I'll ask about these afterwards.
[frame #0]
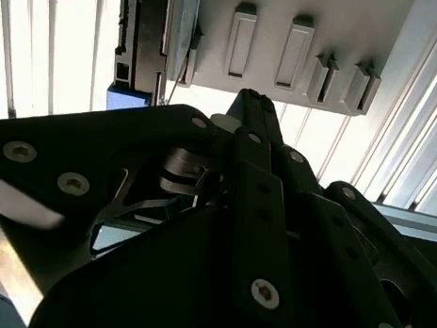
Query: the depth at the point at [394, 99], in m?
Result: 0.338 m
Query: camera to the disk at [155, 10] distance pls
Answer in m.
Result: 0.155 m
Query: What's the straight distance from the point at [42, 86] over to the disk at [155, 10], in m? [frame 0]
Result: 0.239 m
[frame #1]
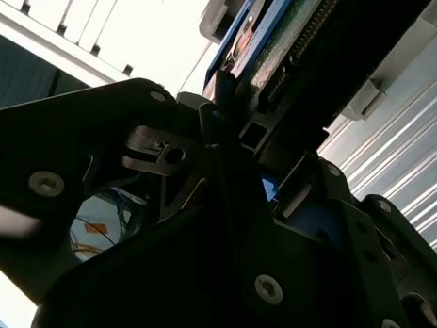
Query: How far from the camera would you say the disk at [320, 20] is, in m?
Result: 0.115 m
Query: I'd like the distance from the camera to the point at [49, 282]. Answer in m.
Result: 0.070 m
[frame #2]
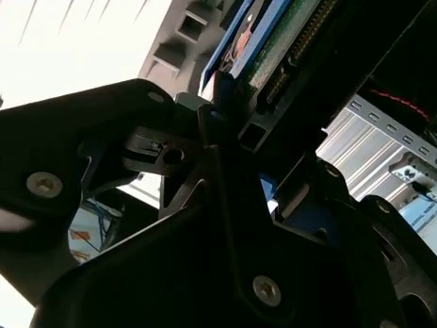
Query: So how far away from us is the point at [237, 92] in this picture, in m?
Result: 0.152 m
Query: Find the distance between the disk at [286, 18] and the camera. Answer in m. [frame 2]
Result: 0.136 m
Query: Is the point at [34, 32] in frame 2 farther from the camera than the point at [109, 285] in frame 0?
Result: yes
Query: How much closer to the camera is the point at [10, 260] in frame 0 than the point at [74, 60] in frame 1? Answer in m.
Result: 0.335 m
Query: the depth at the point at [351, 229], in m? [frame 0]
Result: 0.094 m
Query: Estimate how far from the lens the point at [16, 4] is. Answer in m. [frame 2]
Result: 0.470 m
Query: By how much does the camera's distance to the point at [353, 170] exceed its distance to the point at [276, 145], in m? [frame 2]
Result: 0.457 m
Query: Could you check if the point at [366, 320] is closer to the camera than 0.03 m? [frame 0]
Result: no
